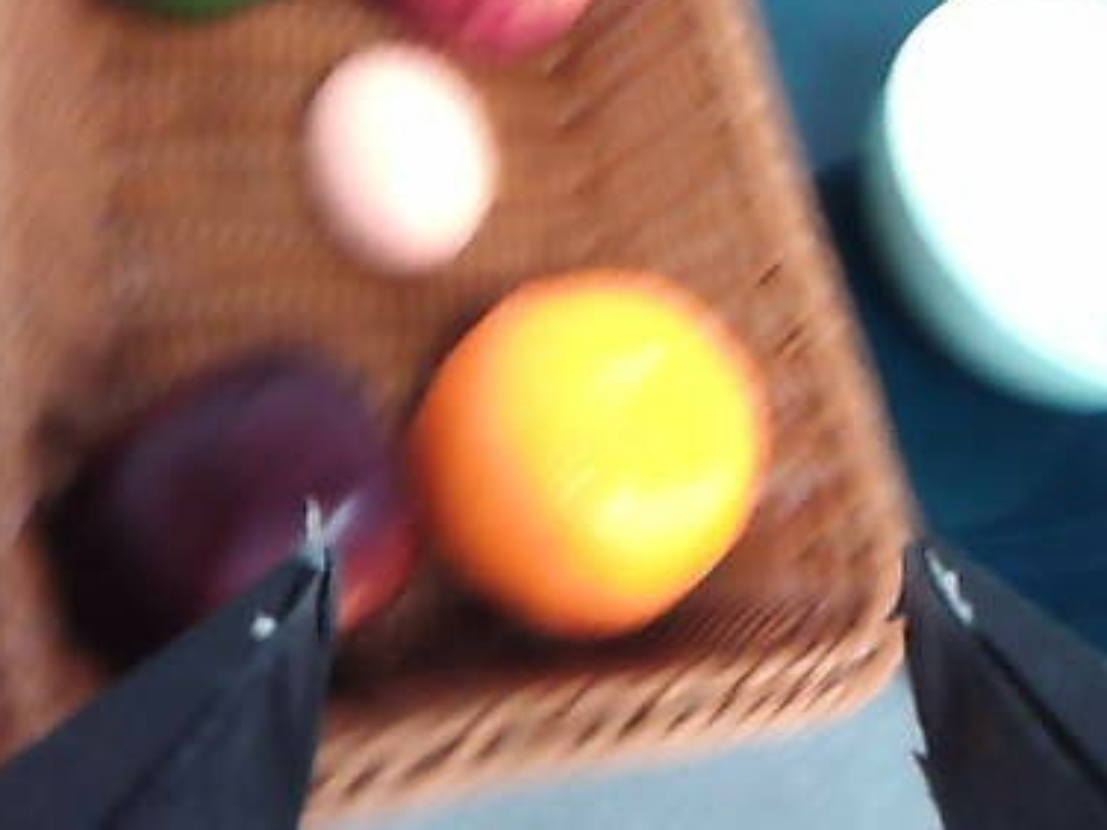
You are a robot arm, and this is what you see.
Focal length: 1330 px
To keep the part of the basket at 4,1 in the shot while discarding one half, right or left, which half goes?
Answer:
right
Say someone nudges the basket at 4,1 straight toward the middle of the picture. Would it slide left or right?
Answer:
right
